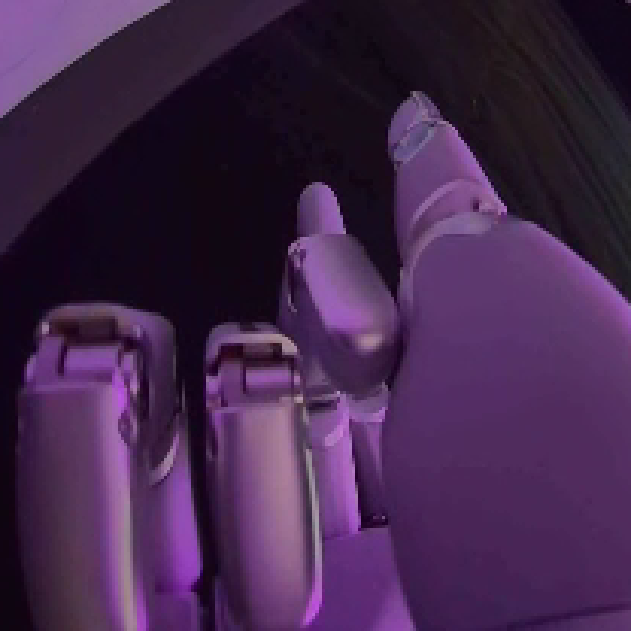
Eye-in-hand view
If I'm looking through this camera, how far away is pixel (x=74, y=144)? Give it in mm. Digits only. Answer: 265
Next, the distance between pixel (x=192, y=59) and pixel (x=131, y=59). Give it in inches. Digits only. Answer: 3.6
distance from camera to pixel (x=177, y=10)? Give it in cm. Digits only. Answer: 27.0
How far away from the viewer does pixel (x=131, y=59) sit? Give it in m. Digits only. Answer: 0.265
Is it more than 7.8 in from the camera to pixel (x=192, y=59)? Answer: yes
